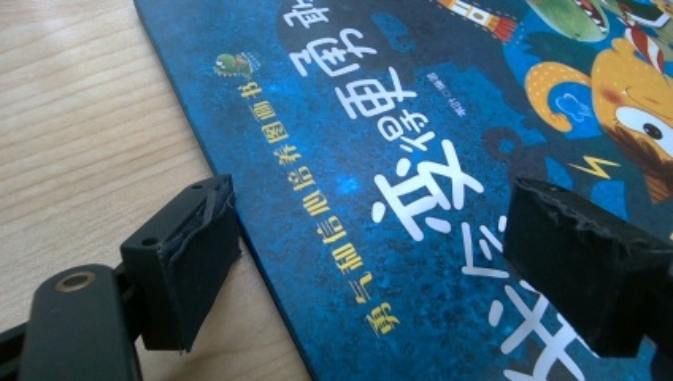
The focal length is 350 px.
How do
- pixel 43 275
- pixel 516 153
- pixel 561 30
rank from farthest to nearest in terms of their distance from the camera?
1. pixel 561 30
2. pixel 516 153
3. pixel 43 275

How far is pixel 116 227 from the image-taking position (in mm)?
99

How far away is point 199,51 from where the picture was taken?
118mm

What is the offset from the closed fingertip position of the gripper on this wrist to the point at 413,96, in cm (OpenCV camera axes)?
(1.9, -4.3, 1.4)

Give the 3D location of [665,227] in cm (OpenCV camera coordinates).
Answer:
(10.7, 1.2, 11.2)

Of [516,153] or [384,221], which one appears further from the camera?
[516,153]

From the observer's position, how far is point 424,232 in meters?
0.096

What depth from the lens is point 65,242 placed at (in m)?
0.095

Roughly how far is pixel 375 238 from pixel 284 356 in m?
0.038

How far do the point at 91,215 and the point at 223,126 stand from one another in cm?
4.6

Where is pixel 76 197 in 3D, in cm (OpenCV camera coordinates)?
(-7.7, 0.2, 10.1)

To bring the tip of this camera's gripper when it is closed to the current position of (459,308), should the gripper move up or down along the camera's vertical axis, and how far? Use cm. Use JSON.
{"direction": "down", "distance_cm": 2.3}

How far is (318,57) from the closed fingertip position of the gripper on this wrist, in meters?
0.059

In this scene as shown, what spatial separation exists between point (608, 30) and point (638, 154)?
0.080 metres

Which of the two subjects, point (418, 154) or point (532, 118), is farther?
point (532, 118)

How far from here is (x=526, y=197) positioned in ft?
0.271

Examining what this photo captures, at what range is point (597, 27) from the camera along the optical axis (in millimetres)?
175

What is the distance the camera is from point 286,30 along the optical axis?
5.09 inches

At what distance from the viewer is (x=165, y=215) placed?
0.231 ft

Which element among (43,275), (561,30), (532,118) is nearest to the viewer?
(43,275)

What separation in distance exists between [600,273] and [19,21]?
19.3 centimetres

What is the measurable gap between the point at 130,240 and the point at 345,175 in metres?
0.057

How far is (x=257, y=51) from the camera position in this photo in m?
0.121

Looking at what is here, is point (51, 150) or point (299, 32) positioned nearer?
point (51, 150)

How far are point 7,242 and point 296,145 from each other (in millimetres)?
82

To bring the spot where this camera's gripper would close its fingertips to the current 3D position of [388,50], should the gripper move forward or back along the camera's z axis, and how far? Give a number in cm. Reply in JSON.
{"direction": "forward", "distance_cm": 2.4}

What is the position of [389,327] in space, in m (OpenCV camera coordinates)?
(0.013, 0.034, 0.084)
